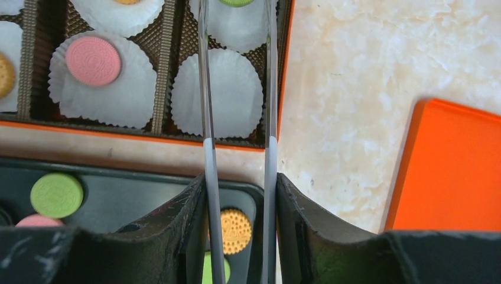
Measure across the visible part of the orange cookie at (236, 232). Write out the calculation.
Real size: about 4.8 cm
Edges: (235, 209), (238, 252)
Apparent size = sqrt((238 - 235)^2 + (252 - 209)^2) = 43 px
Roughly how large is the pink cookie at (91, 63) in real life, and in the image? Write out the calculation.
Real size: about 4.4 cm
Edges: (82, 82), (104, 40)
Apparent size = sqrt((104 - 82)^2 + (82 - 40)^2) = 47 px
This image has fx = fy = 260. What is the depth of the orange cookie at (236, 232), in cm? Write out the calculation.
Depth = focal length * real size / apparent size = 260 * 4.8 / 43 = 29.0 cm
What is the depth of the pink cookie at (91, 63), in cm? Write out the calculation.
Depth = focal length * real size / apparent size = 260 * 4.4 / 47 = 24.3 cm
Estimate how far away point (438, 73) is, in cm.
32.1
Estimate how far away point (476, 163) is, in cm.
34.0
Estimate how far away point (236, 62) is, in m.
0.26
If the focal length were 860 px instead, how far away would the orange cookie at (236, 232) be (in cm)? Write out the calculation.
Depth = focal length * real size / apparent size = 860 * 4.8 / 43 = 96.0 cm
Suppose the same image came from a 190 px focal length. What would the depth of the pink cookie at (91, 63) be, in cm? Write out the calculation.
Depth = focal length * real size / apparent size = 190 * 4.4 / 47 = 17.8 cm
